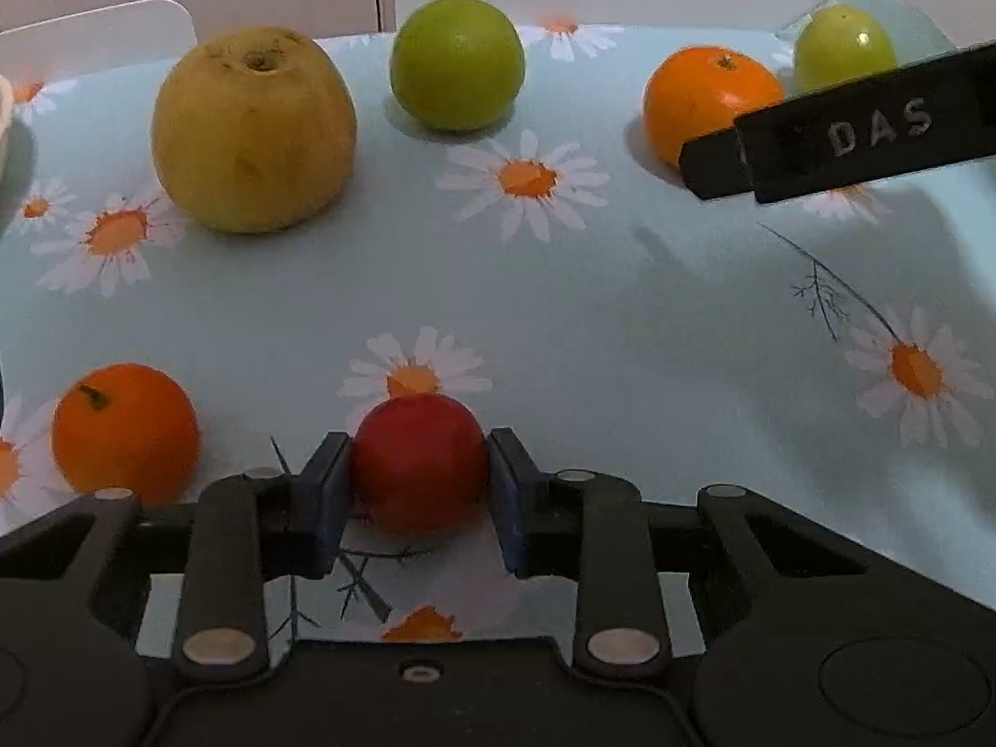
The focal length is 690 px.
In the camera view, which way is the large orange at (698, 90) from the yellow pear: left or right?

Right.

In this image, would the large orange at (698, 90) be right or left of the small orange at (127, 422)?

Right.

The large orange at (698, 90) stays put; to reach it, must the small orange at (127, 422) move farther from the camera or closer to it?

Farther.

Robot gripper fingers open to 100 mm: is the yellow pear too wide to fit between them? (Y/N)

N.

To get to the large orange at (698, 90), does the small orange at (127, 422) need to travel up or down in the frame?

Up.

